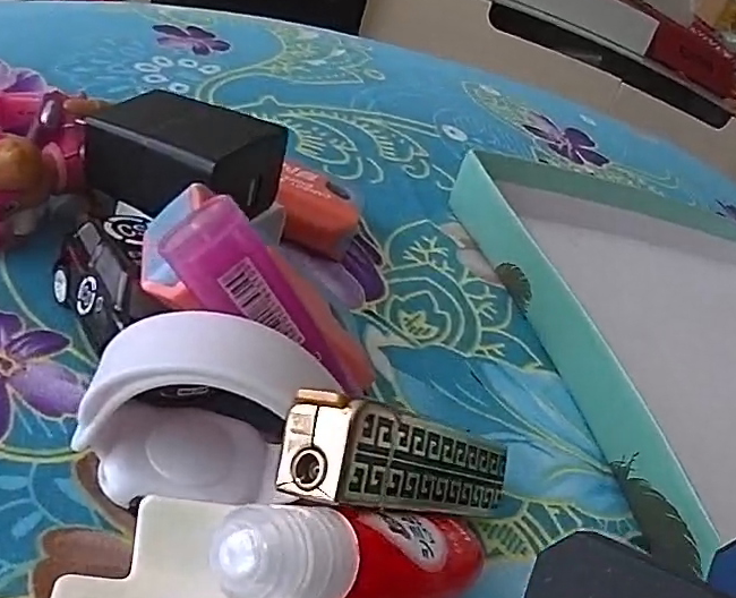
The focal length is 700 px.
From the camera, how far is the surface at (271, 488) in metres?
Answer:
0.164
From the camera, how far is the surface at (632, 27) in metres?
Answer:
1.541
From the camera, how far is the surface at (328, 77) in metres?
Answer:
0.396
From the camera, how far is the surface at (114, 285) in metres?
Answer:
0.174
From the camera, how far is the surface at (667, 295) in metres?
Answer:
0.345
